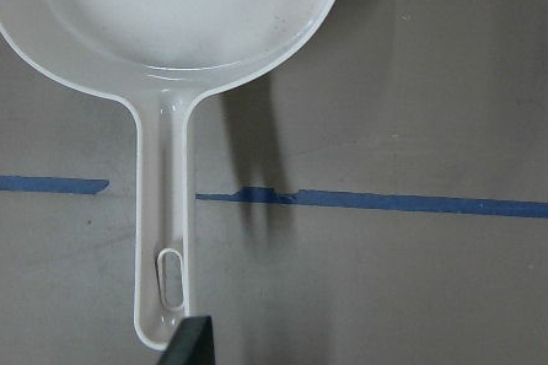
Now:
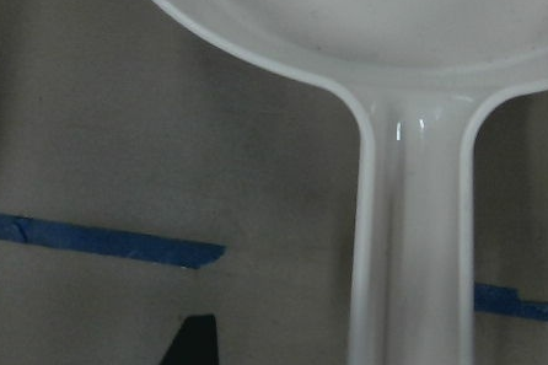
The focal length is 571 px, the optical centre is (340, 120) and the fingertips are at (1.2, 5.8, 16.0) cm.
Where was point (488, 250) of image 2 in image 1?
[255, 166]
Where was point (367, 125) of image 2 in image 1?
[138, 118]
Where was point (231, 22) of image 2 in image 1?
[90, 53]
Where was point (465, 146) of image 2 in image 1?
[184, 122]
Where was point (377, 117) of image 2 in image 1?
[150, 109]
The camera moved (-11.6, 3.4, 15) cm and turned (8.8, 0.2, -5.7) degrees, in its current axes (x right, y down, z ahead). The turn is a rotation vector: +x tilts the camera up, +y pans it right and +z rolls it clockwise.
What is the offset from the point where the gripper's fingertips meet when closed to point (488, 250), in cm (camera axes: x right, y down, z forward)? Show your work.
Match in image 1: (255, 166)
Lens distortion: small
Corrected for the turn = (255, 166) rotated by (-8.8, -0.2, 5.7) degrees = (242, 247)
Disparity in x = 242 - 488 = -246 px
Pixels from centre = 242 - 340 = -98 px
Depth = (focal length * move right - pixels from centre * move ahead) / disparity = (571 * (-11.6) - (-98) * 15) / (-246) = (-6623.6 - (-1470)) / (-246) = -5153.6 / (-246) = 20.9 cm
Right of the camera = (x - centre x) * depth / focal length = (488 - 340) * 20.9 / 571 = 5.4 cm
Down from the camera = (y - centre y) * depth / focal length = (250 - 120) * 20.9 / 571 = 4.8 cm
Offset = (right, down, depth) - fingertips = (5.4, 4.8, 20.9) - (1.2, 5.8, 16.0) = (4.2, -1.0, 4.9) cm
Would the fingertips close on that exact spot? no
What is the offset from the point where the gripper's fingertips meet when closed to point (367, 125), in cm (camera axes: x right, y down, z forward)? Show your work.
Match in image 1: (138, 118)
Lens distortion: small
Corrected for the turn = (138, 118) rotated by (-8.8, -0.2, 5.7) degrees = (131, 186)
Disparity in x = 131 - 367 = -236 px
Pixels from centre = 131 - 340 = -209 px
Depth = (focal length * move right - pixels from centre * move ahead) / disparity = (571 * (-11.6) - (-209) * 15) / (-236) = (-6623.6 - (-3135)) / (-236) = -3488.6 / (-236) = 14.8 cm
Right of the camera = (x - centre x) * depth / focal length = (367 - 340) * 14.8 / 571 = 0.7 cm
Down from the camera = (y - centre y) * depth / focal length = (125 - 120) * 14.8 / 571 = 0.1 cm
Offset = (right, down, depth) - fingertips = (0.7, 0.1, 14.8) - (1.2, 5.8, 16.0) = (-0.5, -5.7, -1.2) cm
Would the fingertips close on that exact spot? no
